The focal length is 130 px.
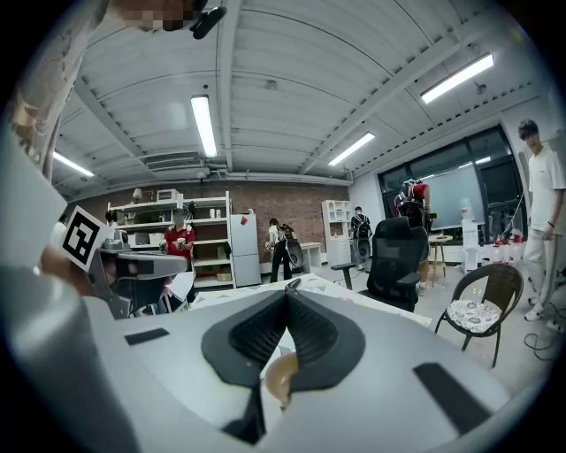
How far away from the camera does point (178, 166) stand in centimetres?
219.7

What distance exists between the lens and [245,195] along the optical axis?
3.29m

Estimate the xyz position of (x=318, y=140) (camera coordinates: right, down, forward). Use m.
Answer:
(0.656, -1.756, 2.474)

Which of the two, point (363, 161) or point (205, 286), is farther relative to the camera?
point (363, 161)

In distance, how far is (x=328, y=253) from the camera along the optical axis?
3.70 m

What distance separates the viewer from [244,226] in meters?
2.64

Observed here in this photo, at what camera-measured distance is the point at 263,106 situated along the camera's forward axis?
157.5 cm

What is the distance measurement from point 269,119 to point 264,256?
9.542ft

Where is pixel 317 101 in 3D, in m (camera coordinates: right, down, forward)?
(0.436, -1.807, 1.523)

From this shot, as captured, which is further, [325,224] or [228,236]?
[325,224]

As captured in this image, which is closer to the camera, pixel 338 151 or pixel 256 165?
pixel 338 151

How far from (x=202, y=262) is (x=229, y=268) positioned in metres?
0.60

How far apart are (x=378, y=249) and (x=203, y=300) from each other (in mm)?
1348

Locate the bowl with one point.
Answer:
(273, 376)

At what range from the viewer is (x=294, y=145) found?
8.584 feet

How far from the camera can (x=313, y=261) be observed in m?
3.30

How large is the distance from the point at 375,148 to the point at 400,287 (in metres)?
3.25

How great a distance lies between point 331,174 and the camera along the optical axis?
410.9cm
